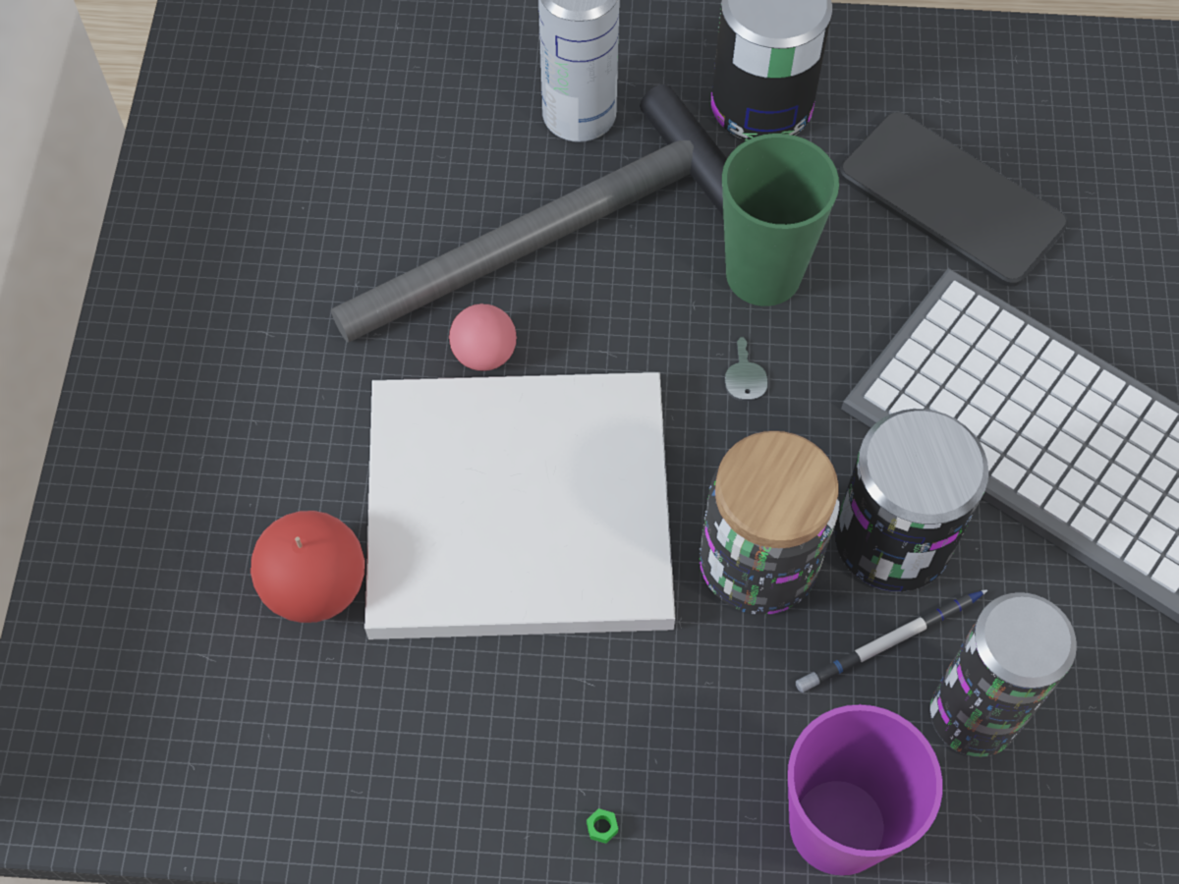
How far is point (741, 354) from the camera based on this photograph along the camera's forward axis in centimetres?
108.4

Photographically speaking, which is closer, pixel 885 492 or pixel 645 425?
pixel 885 492

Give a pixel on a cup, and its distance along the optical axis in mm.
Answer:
[779, 196], 1082 mm

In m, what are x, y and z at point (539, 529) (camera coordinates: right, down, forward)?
(-0.031, 0.054, 1.006)

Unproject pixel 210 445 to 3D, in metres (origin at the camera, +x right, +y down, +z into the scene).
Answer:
(-0.246, 0.002, 1.054)

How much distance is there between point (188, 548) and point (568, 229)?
13.09 inches

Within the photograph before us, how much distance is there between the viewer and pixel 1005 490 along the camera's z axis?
1026 mm

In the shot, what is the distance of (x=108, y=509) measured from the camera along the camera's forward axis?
103.3cm

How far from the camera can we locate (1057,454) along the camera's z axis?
3.393 feet

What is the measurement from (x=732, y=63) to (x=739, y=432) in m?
0.255

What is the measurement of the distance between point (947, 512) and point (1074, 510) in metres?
0.145

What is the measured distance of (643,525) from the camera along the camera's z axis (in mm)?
1007

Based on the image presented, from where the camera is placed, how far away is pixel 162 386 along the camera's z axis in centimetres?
107.4

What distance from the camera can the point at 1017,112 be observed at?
118.1 cm

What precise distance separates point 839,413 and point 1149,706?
26.3 centimetres

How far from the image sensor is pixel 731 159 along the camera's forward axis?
1028 mm

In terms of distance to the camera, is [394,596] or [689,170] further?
[689,170]

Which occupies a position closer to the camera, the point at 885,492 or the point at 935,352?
the point at 885,492

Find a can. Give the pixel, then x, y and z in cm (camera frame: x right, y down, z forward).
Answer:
[768,65], at (12.0, -25.2, 108.8)
